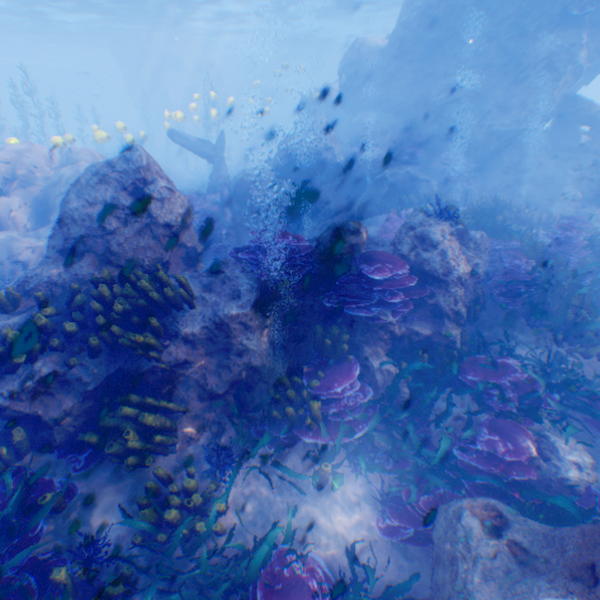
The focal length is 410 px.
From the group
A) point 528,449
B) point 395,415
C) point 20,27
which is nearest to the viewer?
point 528,449

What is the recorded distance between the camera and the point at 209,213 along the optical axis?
1540cm

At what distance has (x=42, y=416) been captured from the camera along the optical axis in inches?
233

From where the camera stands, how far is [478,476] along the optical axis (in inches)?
239

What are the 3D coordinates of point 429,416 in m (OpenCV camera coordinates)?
(2.17, 1.93, 6.89)

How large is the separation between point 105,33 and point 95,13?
1068cm

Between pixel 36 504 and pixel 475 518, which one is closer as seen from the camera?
pixel 475 518

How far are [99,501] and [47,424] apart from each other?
1.35m

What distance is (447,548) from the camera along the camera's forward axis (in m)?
5.01

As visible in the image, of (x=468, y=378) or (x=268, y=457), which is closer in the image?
(x=268, y=457)

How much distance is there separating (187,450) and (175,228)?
3856 mm

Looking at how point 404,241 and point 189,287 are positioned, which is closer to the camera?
point 189,287

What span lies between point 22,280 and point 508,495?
325 inches

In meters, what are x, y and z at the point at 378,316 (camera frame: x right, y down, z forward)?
(1.37, 0.26, 7.06)

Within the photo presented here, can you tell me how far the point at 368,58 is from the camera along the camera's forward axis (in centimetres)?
2062

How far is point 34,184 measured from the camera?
44.0 ft

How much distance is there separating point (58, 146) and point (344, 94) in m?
14.9

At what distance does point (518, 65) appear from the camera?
1606cm

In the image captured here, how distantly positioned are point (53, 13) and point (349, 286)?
4018 cm

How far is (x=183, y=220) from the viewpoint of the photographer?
25.1 feet

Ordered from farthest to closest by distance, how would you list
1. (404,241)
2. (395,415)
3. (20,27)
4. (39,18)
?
(20,27)
(39,18)
(404,241)
(395,415)

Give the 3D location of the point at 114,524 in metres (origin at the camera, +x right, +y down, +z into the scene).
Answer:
(-2.47, 2.98, 5.59)

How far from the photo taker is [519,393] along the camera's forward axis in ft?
22.8
